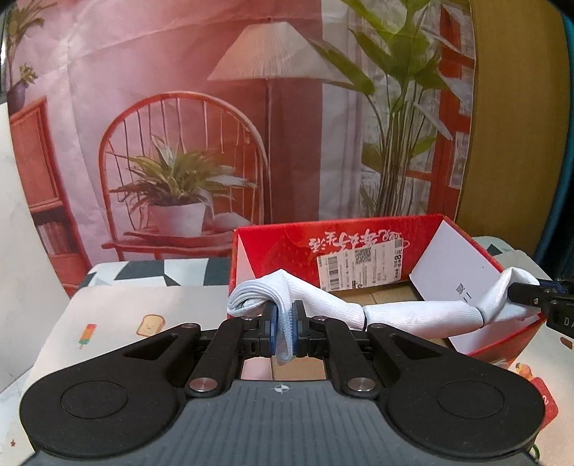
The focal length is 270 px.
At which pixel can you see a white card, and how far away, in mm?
[452, 269], 306 mm

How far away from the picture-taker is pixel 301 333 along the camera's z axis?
9.9 centimetres

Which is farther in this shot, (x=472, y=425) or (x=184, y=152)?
(x=184, y=152)

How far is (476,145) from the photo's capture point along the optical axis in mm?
504

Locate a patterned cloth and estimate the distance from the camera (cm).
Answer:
[143, 308], 37.3 cm

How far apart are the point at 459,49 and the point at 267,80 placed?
453 millimetres

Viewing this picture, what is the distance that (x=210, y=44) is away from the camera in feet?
1.285

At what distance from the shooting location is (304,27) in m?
0.385

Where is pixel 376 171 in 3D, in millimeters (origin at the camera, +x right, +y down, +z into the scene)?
(208, -151, 554)

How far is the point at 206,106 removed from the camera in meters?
0.460

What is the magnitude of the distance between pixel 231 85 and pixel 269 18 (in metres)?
0.159

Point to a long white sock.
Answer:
[412, 312]

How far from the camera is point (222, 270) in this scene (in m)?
0.463

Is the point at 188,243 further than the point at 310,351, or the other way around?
the point at 188,243

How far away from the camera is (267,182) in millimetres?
555

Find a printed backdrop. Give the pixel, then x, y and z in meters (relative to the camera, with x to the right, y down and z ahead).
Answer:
(179,143), at (-0.211, -0.198, 0.492)

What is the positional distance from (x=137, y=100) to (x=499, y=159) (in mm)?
841

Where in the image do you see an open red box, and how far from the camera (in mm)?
(280, 244), 336 mm

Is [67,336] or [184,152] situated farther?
[184,152]

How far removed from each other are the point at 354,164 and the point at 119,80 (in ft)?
1.762

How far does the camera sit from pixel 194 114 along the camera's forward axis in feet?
1.523

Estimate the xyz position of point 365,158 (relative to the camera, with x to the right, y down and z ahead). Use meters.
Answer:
(0.178, -0.175, 0.538)
